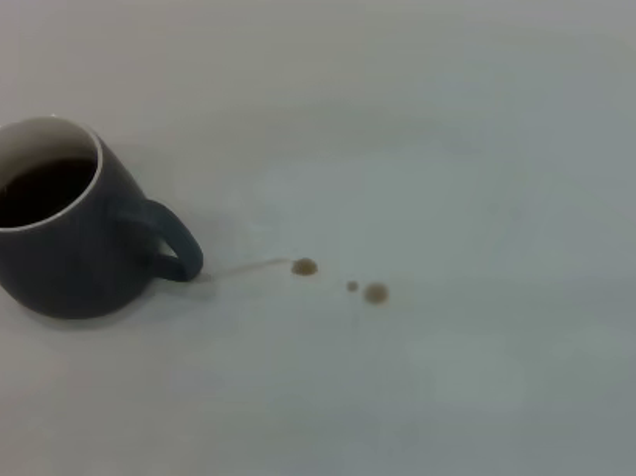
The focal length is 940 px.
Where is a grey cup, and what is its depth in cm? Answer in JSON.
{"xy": [62, 222], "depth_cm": 49.2}
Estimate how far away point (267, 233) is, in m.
0.591
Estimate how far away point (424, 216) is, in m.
0.596
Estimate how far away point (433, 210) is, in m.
0.599
